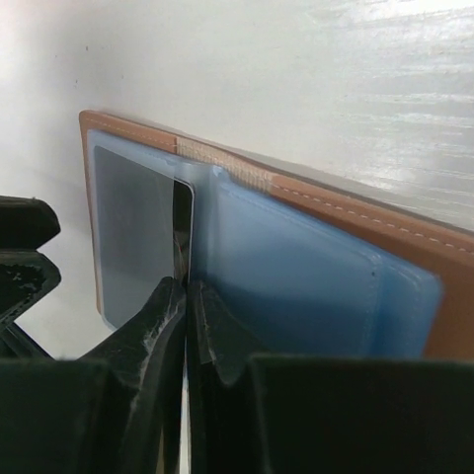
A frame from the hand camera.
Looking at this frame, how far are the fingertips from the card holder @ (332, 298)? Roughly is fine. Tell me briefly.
5 centimeters, roughly.
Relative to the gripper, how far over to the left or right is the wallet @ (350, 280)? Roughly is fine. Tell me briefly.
Estimate: 4 centimeters right.
